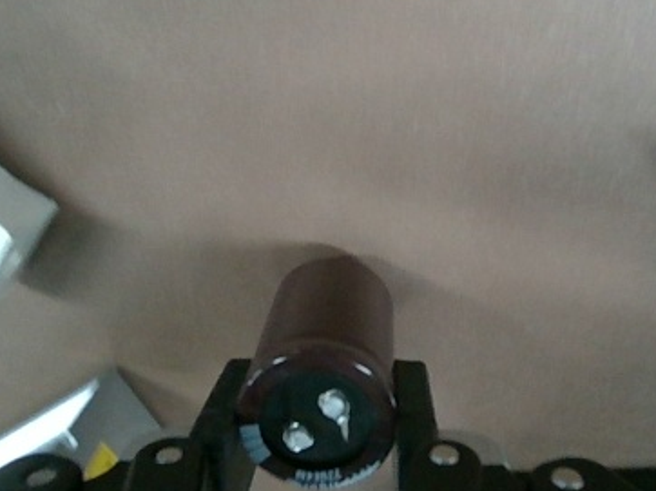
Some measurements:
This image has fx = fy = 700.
To fit around the capacitor, the fingers should spread 0.03 m.
The image puts the capacitor at a depth of 0.13 m.
